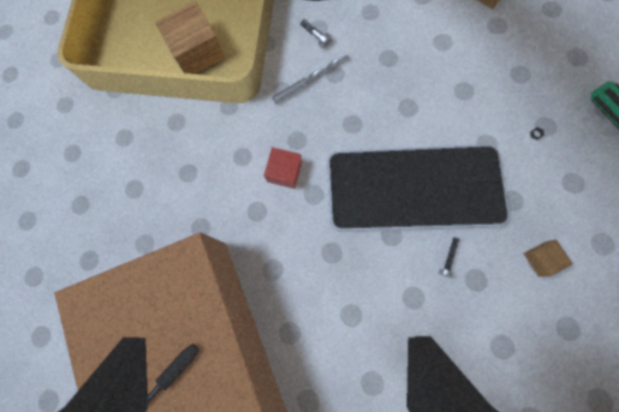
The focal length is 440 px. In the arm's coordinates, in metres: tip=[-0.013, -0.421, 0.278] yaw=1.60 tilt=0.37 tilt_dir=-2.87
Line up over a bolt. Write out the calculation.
Bolt: pixel (450, 258)
Spot straight below the gripper: (306, 312)
Gap right in the picture ≈ 0.117 m
Gap up in the picture ≈ 0.042 m
Picture right, in the arm's axes = (cos(yaw), sin(yaw)) = (cos(1.60), sin(1.60)) = (-0.029, 1.000)
Picture up, in the arm's axes = (-sin(yaw), cos(yaw)) = (-1.000, -0.029)
Move = gap right × picture right + gap up × picture up = 0.117 × (-0.029, 1.000) + 0.042 × (-1.000, -0.029) = (-0.045, 0.116) m
New position = tip + move = (-0.013, -0.421) + (-0.045, 0.116) = (-0.058, -0.305) m
Length of the move = √((-0.045)² + 0.116²) = 0.124 m
Lined up already (within 0.02 m)? 0.124 ≥ 0.02, so no
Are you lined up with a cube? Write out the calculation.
Cube: pixel (547, 258)
Spot straight below the gripper: (306, 312)
Gap right in the picture ≈ 0.185 m
Gap up in the picture ≈ 0.041 m
Picture right, in the arm's axes = (cos(yaw), sin(yaw)) = (cos(1.60), sin(1.60)) = (-0.029, 1.000)
Picture up, in the arm's axes = (-sin(yaw), cos(yaw)) = (-1.000, -0.029)
Move = gap right × picture right + gap up × picture up = 0.185 × (-0.029, 1.000) + 0.041 × (-1.000, -0.029) = (-0.046, 0.184) m
New position = tip + move = (-0.013, -0.421) + (-0.046, 0.184) = (-0.059, -0.237) m
Length of the move = √((-0.046)² + 0.184²) = 0.190 m
Lined up (within 0.02 m)? 0.190 ≥ 0.02, so no
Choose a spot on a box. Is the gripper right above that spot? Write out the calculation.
Box: pixel (172, 320)
Spot straight below the gripper: (306, 312)
Gap right in the picture ≈ -0.085 m
Gap up in the picture ≈ 0.001 m
Picture right, in the arm's axes = (cos(yaw), sin(yaw)) = (cos(1.60), sin(1.60)) = (-0.029, 1.000)
Picture up, in the arm's axes = (-sin(yaw), cos(yaw)) = (-1.000, -0.029)
Move = gap right × picture right + gap up × picture up = -0.085 × (-0.029, 1.000) + 0.001 × (-1.000, -0.029) = (0.001, -0.085) m
New position = tip + move = (-0.013, -0.421) + (0.001, -0.085) = (-0.012, -0.506) m
Length of the move = √(0.001² + (-0.085)²) = 0.085 m
Lined up (within 0.02 m)? 0.085 ≥ 0.02, so no
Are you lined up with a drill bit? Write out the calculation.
Drill bit: pixel (307, 81)
Spot straight below the gripper: (306, 312)
Gap right in the picture ≈ 0.006 m
Gap up in the picture ≈ 0.205 m
Picture right, in the arm's axes = (cos(yaw), sin(yaw)) = (cos(1.60), sin(1.60)) = (-0.029, 1.000)
Picture up, in the arm's axes = (-sin(yaw), cos(yaw)) = (-1.000, -0.029)
Move = gap right × picture right + gap up × picture up = 0.006 × (-0.029, 1.000) + 0.205 × (-1.000, -0.029) = (-0.205, 0.000) m
New position = tip + move = (-0.013, -0.421) + (-0.205, 0.000) = (-0.218, -0.421) m
Length of the move = √((-0.205)² + 0.000²) = 0.205 m
Lined up (within 0.02 m)? 0.205 ≥ 0.02, so no
